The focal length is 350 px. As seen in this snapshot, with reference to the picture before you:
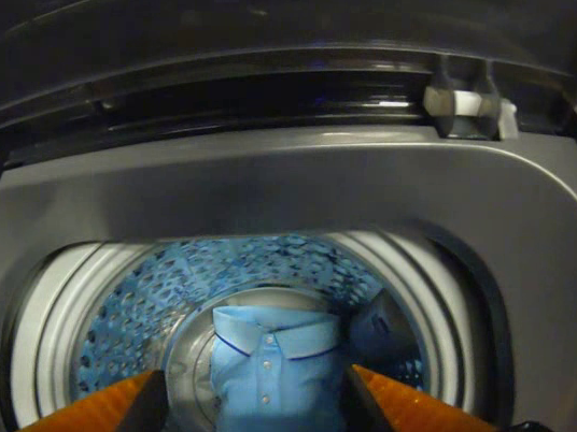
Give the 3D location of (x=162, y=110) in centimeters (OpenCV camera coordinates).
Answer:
(-5.0, -5.1, 13.2)

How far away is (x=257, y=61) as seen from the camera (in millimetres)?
115

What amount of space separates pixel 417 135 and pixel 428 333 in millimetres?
123

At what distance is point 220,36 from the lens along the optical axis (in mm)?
107

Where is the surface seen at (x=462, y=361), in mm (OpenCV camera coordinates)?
(96, 87, 158)

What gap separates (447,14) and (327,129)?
73 millimetres

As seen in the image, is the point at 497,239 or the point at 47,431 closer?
the point at 47,431

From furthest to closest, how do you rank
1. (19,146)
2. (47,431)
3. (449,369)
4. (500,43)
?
1. (449,369)
2. (19,146)
3. (500,43)
4. (47,431)

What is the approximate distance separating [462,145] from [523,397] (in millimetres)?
132

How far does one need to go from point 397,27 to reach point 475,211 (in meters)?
0.095

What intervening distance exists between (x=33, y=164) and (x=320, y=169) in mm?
126

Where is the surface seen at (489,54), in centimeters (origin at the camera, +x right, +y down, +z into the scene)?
(8.3, -7.6, 11.2)

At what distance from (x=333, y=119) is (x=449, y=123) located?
46 mm

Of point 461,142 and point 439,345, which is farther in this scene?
point 439,345

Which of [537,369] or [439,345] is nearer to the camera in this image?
[537,369]

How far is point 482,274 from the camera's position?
15.7 cm

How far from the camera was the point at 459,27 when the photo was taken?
0.342 feet

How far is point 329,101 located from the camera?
132 millimetres

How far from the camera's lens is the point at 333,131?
12.7cm

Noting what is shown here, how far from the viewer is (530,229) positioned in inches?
5.11

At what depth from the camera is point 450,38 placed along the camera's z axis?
10.8 cm

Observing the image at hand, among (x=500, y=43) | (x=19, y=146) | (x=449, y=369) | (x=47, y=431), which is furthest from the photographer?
(x=449, y=369)

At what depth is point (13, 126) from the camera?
12.2 centimetres
